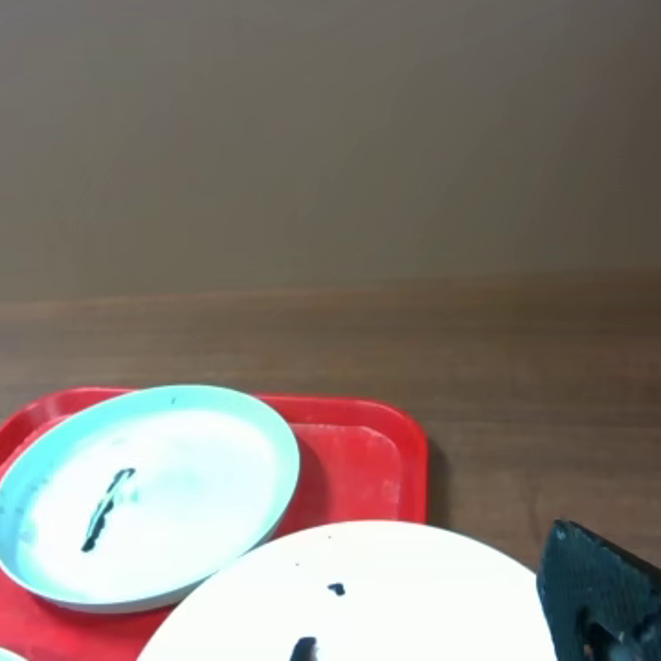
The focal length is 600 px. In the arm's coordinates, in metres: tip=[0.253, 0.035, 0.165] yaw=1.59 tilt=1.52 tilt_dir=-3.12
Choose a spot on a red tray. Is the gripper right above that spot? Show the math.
Red tray: pixel (362, 441)
Going straight down, the gripper lands: below the picture
Error right in the picture ≈ 0.049 m
Error up in the picture ≈ 0.250 m
Picture right, in the arm's axes = (cos(yaw), sin(yaw)) = (cos(1.59), sin(1.59)) = (-0.019, 1.000)
Picture up, in the arm's axes = (-sin(yaw), cos(yaw)) = (-1.000, -0.019)
Move = error right * picture right + error up * picture up = 0.049 * (-0.019, 1.000) + 0.250 * (-1.000, -0.019) = (-0.251, 0.044) m
New position = tip + move = (0.253, 0.035) + (-0.251, 0.044) = (0.002, 0.079) m
Length of the move = sqrt((-0.251)^2 + 0.044^2) = 0.255 m
Lined up (within 0.02 m)? 0.255 >= 0.02, so no
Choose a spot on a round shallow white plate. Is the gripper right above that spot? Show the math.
Round shallow white plate: pixel (145, 492)
Going straight down, the gripper lands: below the picture
Error right in the picture ≈ -0.092 m
Error up in the picture ≈ 0.217 m
Picture right, in the arm's axes = (cos(yaw), sin(yaw)) = (cos(1.59), sin(1.59)) = (-0.019, 1.000)
Picture up, in the arm's axes = (-sin(yaw), cos(yaw)) = (-1.000, -0.019)
Move = error right * picture right + error up * picture up = -0.092 * (-0.019, 1.000) + 0.217 * (-1.000, -0.019) = (-0.215, -0.096) m
New position = tip + move = (0.253, 0.035) + (-0.215, -0.096) = (0.038, -0.061) m
Length of the move = sqrt((-0.215)^2 + (-0.096)^2) = 0.235 m
Lined up (within 0.02 m)? 0.235 >= 0.02, so no
